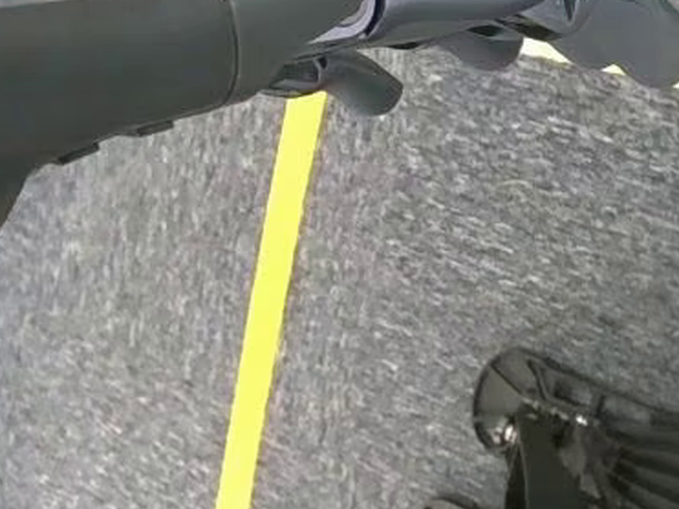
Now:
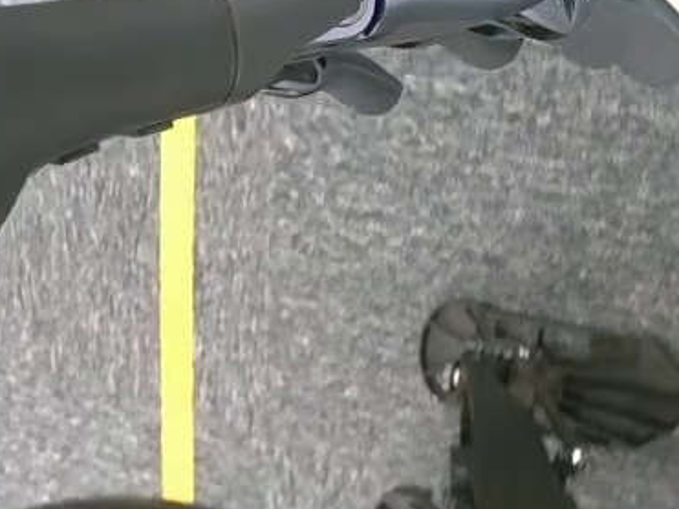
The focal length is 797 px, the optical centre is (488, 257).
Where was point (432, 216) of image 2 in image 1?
[552, 265]
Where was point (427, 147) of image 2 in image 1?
[559, 193]
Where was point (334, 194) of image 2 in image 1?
[450, 224]
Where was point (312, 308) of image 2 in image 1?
[407, 334]
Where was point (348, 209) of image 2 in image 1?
[463, 242]
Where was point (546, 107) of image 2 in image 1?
out of view
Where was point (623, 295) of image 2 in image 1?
out of view
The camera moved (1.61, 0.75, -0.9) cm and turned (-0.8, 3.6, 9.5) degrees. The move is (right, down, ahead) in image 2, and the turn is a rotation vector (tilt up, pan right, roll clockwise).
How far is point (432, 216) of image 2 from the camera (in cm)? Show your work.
Same point in image 1: (552, 265)
Lens distortion: small
Without the rotation = (552, 265) rotated by (0.8, -3.6, -9.5) degrees = (502, 247)
Shift in x = 502 - 432 = 70 px
Pixels from centre = 502 - 488 = 14 px
Depth = (focal length * move right - pixels from centre * move ahead) / shift = (797 * 1.61 - 14 * (-0.9)) / 70 = (1283.17 - (-12.6)) / 70 = 1295.77 / 70 = 18.5 cm
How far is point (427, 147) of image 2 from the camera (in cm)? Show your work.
Same point in image 1: (559, 193)
Lens distortion: small
Without the rotation = (559, 193) rotated by (0.8, -3.6, -9.5) degrees = (497, 175)
Shift in x = 497 - 427 = 70 px
Pixels from centre = 497 - 488 = 9 px
Depth = (focal length * move right - pixels from centre * move ahead) / shift = (797 * 1.61 - 9 * (-0.9)) / 70 = (1283.17 - (-8.1)) / 70 = 1291.27 / 70 = 18.4 cm
